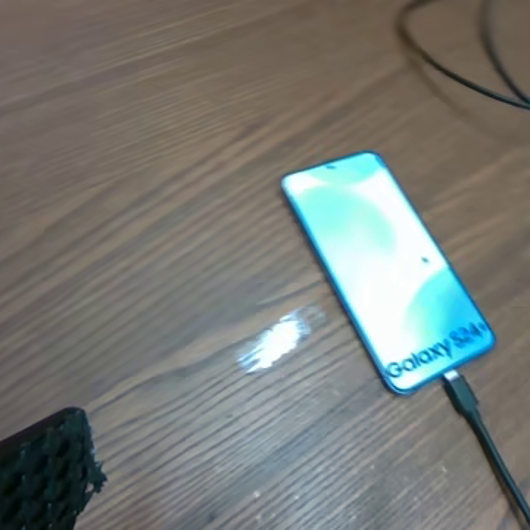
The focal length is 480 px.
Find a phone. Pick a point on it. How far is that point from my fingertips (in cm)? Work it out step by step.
Where the fingertips would meet: at (323, 435), depth ≈ 9.5 cm
Phone: at (387, 265), depth ≈ 29.6 cm
Forward = object depth - fingertip depth = 29.6 - 9.5 = 20.1 cm
Right of the fingertips ≈ 3.8 cm
Down from the fingertips ≈ -3.4 cm
Total distance = √(forward² + right² + down²) = √(20.1² + 3.8² + (-3.4)²) = 20.7 cm
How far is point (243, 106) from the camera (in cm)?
34.9
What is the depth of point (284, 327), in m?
0.274
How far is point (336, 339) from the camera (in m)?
0.276
